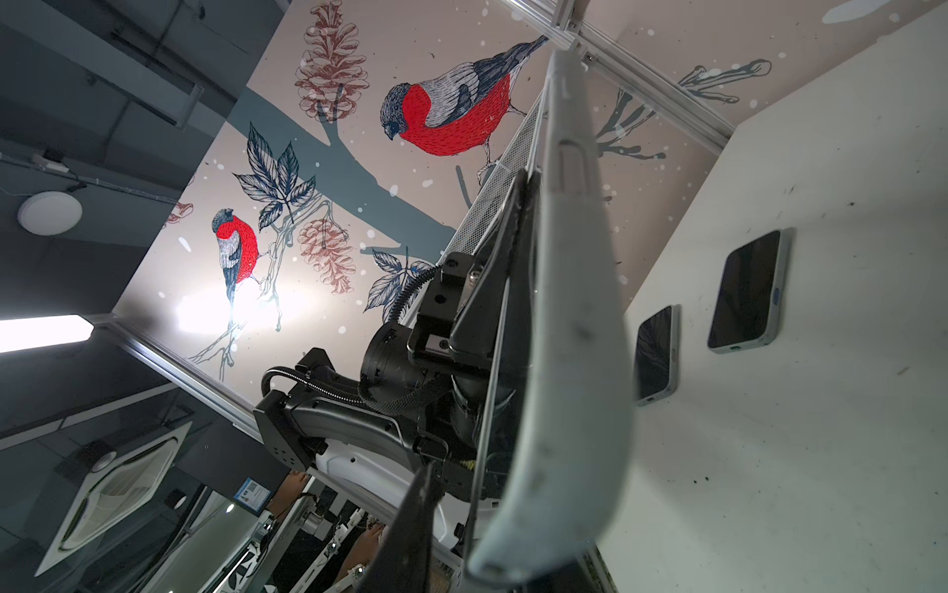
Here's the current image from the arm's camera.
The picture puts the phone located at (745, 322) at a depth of 37.0 centimetres.
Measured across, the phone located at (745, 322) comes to 7.2 centimetres.
